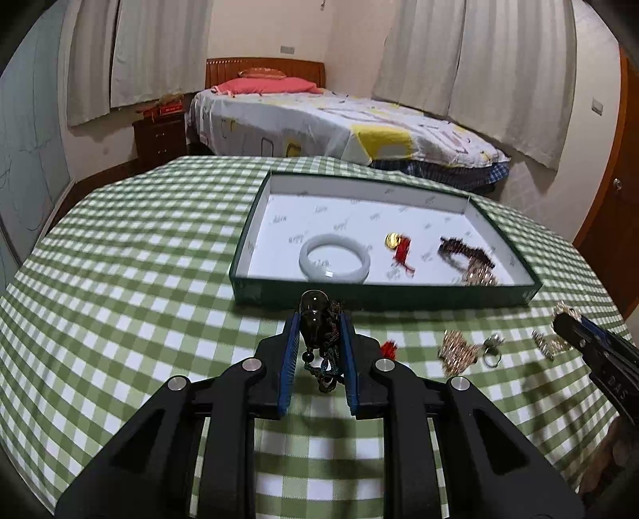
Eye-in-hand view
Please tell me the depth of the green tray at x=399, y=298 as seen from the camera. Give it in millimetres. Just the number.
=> 185
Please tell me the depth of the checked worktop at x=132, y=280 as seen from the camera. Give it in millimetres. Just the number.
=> 188
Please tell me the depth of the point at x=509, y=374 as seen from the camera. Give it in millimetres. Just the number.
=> 149
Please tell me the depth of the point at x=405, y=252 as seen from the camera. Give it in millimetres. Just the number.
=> 249
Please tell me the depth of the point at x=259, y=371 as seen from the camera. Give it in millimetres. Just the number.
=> 73
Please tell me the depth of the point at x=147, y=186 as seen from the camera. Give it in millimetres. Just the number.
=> 341
